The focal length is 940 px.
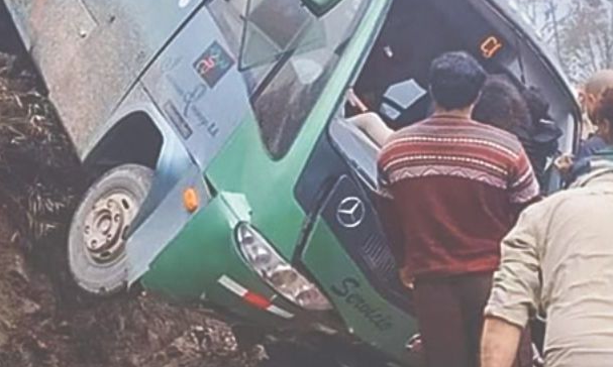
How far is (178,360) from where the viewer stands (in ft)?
18.6

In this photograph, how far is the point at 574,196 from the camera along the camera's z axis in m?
2.49

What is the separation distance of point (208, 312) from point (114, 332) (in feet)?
5.91

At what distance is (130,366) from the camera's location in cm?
549

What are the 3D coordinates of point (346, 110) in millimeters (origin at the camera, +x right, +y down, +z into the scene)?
(177, -326, 4205)

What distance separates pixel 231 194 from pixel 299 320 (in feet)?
1.89

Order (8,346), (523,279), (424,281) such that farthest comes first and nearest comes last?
1. (8,346)
2. (424,281)
3. (523,279)

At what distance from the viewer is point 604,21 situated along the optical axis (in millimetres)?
30936

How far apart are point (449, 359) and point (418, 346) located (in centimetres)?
80

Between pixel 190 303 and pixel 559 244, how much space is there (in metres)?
1.84

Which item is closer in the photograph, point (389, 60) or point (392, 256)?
point (392, 256)

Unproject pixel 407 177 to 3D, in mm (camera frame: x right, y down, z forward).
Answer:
(345, -21, 3293)

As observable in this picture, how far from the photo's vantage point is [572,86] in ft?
17.0

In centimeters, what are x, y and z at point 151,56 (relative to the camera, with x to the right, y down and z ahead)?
(-76, -62, 459)

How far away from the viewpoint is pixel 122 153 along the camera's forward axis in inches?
189

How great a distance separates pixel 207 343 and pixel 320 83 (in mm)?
2488

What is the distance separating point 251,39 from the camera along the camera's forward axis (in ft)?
13.8

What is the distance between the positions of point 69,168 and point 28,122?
0.39 metres

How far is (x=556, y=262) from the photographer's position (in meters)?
2.41

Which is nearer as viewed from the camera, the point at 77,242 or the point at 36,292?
the point at 77,242

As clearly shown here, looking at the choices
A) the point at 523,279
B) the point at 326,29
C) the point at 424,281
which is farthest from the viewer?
the point at 326,29

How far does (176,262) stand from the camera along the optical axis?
370 cm
